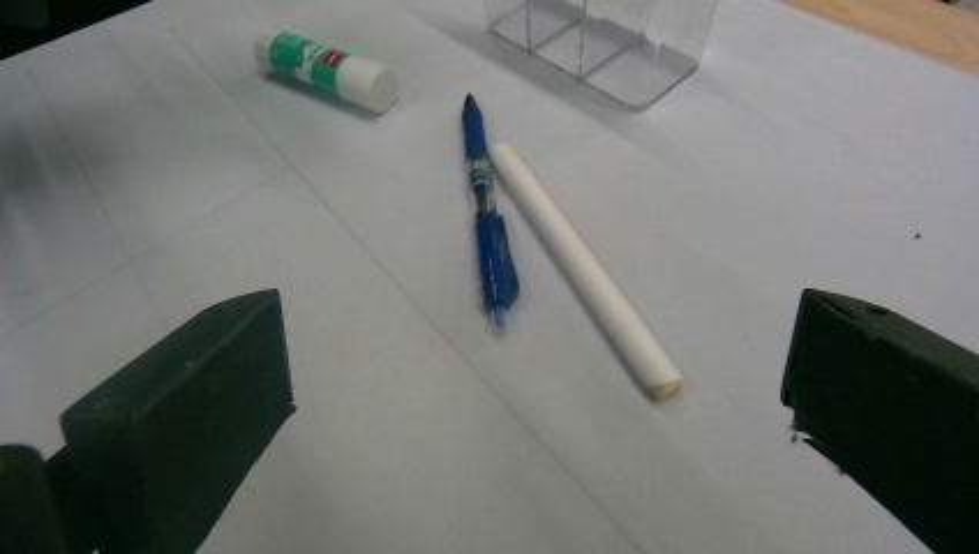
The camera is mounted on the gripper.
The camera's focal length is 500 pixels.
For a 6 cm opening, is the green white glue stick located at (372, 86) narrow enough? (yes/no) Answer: yes
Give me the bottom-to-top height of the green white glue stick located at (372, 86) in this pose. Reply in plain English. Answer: I'd say 2.5 cm.
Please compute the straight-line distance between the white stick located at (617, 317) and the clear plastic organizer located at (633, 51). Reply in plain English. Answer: approx 13.8 cm
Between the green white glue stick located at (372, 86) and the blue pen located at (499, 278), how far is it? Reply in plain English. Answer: About 14.1 cm apart.
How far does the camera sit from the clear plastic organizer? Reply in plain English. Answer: Around 24.6 cm.
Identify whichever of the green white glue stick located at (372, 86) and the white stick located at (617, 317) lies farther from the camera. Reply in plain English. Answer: the green white glue stick
